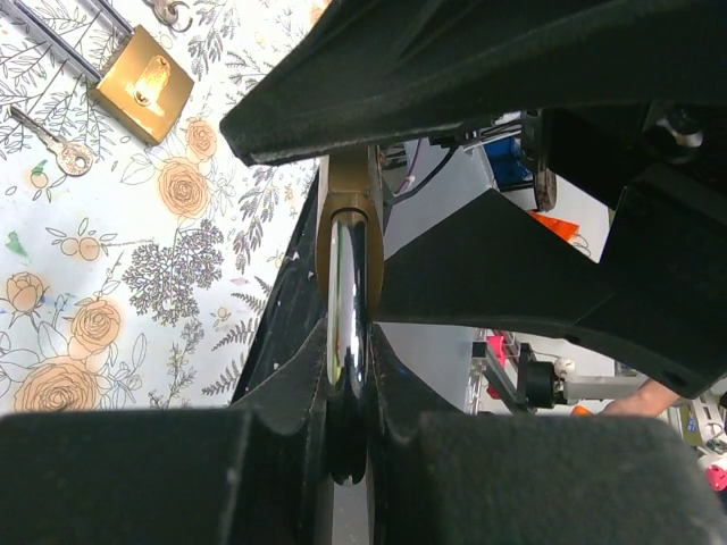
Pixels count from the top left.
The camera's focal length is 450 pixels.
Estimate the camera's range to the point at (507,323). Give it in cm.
15.1 centimetres
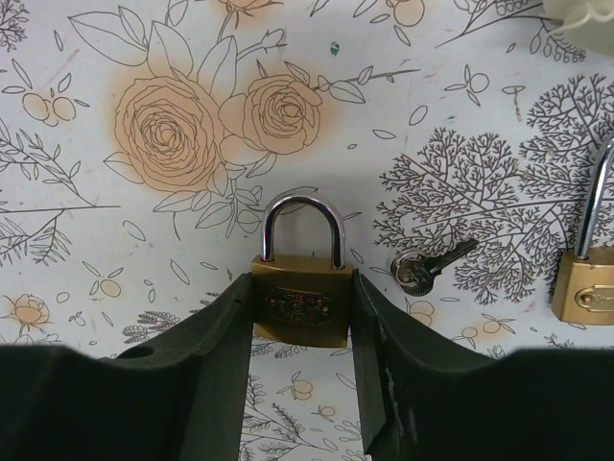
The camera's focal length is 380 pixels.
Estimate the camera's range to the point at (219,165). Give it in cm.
13.5 centimetres
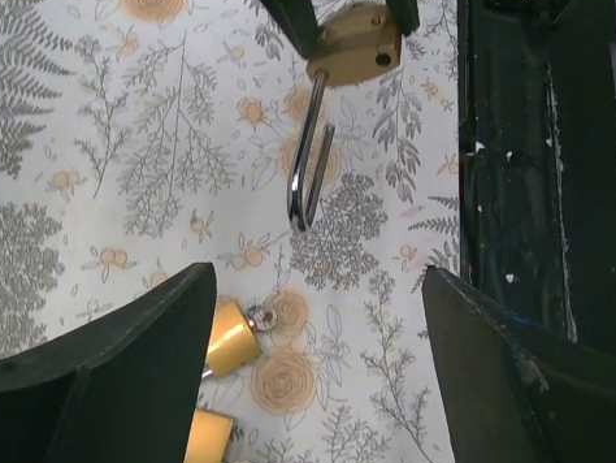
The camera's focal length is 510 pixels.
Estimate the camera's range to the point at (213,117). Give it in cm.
35.5 centimetres
